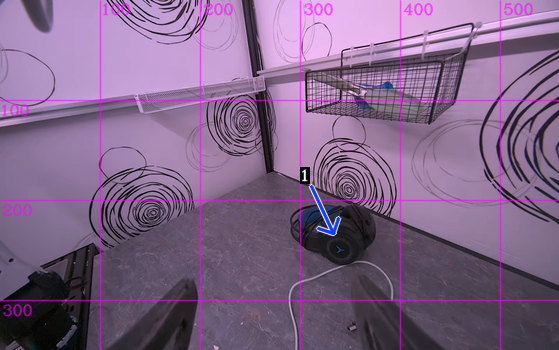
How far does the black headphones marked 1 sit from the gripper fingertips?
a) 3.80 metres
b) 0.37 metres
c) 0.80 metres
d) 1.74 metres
b
